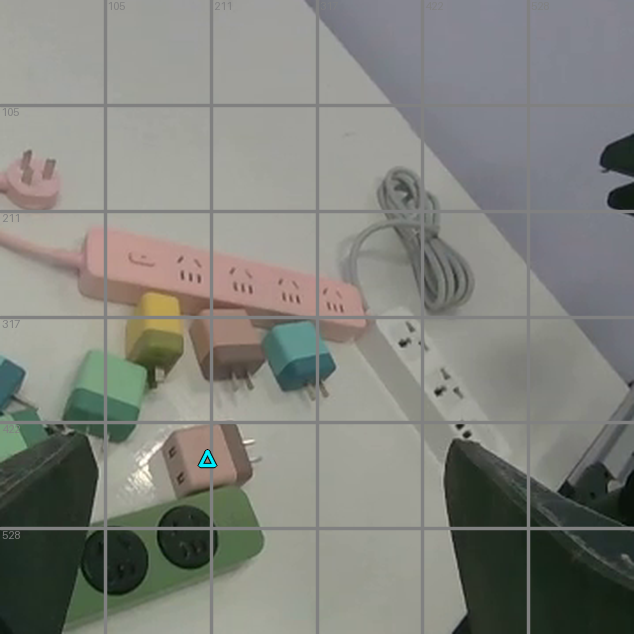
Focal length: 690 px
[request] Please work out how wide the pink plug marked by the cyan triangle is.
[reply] I'd put it at 5.1 centimeters.
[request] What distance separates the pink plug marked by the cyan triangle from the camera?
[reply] Looks like 42.8 centimeters.
